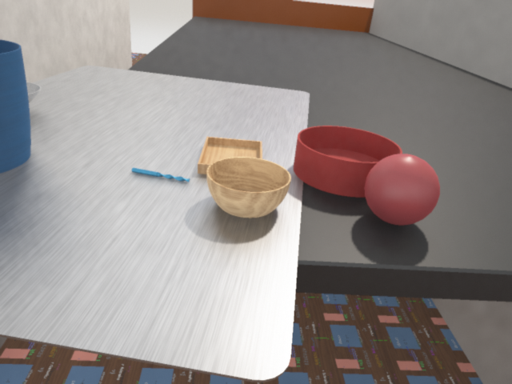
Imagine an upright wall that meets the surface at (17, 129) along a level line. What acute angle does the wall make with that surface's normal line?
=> approx. 85°
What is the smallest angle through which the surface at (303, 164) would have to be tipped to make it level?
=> approx. 90°
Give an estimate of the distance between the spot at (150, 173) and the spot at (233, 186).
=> approx. 8 centimeters
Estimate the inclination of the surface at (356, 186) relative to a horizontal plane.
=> approx. 90°
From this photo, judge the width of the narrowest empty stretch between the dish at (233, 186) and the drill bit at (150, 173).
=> approx. 3 centimeters
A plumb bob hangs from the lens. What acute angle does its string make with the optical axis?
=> approx. 63°
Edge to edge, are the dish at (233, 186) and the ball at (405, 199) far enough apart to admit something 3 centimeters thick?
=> yes
